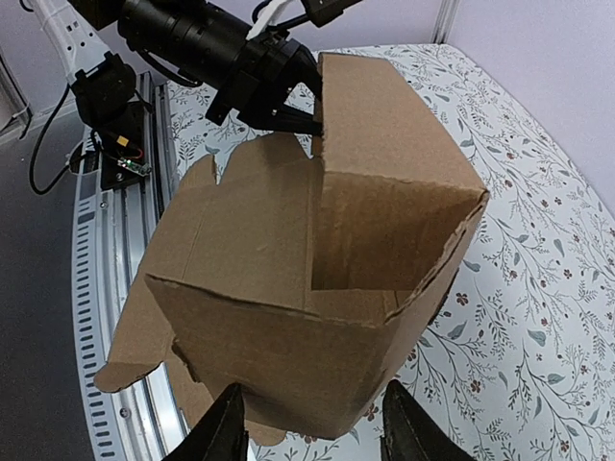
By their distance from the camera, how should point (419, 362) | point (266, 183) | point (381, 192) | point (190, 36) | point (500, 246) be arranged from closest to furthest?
point (381, 192) < point (190, 36) < point (266, 183) < point (419, 362) < point (500, 246)

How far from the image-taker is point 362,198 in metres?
0.087

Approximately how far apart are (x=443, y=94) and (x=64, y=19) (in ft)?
2.118

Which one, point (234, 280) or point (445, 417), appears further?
point (445, 417)

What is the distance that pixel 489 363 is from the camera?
31.2cm

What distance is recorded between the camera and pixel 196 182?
11.71 inches

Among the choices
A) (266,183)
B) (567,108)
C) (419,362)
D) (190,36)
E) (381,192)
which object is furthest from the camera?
(567,108)

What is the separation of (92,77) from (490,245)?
1.856ft

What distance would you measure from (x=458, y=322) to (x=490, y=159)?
296mm

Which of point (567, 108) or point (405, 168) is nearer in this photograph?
point (405, 168)

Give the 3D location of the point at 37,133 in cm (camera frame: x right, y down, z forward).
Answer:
(-54.5, -19.2, 48.3)

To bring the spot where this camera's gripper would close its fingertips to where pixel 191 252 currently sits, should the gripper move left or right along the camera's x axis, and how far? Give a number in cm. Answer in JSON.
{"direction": "left", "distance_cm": 8.9}

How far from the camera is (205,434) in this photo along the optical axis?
0.063 m

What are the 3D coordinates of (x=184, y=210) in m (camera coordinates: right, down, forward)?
(-0.110, -0.015, 0.276)

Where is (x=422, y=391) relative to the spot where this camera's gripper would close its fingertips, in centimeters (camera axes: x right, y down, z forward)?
(11.6, 11.6, 20.4)

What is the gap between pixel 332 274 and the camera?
4.09 inches

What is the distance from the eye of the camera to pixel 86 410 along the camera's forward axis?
0.845ft

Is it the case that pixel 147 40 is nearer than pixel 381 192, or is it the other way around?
pixel 381 192

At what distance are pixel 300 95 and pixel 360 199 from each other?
50.3 centimetres

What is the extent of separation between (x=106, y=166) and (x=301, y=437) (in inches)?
17.41

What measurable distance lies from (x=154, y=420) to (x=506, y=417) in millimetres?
377

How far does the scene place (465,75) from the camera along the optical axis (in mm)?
631

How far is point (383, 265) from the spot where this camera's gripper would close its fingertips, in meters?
0.047

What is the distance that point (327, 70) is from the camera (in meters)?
0.167

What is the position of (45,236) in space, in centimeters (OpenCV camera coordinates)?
(-37.6, 1.2, 36.4)

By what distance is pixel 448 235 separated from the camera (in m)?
0.093

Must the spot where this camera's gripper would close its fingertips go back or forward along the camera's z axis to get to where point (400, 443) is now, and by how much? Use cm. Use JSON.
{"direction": "back", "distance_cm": 1.9}
